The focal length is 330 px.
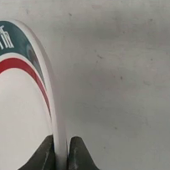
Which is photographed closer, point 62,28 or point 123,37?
point 123,37

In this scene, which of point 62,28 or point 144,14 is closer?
point 144,14

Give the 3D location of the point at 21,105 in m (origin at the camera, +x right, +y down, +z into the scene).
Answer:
(-0.039, 0.013, 0.200)

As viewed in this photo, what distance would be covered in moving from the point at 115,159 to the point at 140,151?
42 millimetres

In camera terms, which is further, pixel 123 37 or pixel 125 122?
pixel 125 122

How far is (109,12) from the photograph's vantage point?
338mm

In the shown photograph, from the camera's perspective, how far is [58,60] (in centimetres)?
40.5

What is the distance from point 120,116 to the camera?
1.238ft

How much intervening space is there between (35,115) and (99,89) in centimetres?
20.1

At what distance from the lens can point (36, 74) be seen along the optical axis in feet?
0.563

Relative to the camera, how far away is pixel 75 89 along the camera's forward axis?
15.92 inches

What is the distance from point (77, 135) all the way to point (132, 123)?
0.092 metres

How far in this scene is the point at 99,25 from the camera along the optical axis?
35.1cm

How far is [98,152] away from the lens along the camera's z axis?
0.420 metres

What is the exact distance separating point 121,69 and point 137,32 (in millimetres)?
46

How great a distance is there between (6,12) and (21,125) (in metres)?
0.265

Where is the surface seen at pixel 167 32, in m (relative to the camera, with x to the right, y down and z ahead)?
(0.077, -0.048, 0.309)

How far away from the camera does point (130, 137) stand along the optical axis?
1.243ft

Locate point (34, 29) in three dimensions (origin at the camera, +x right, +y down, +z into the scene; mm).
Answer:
(-62, -68, 409)

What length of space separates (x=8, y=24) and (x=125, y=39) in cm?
17.3

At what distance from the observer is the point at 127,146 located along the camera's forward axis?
386mm
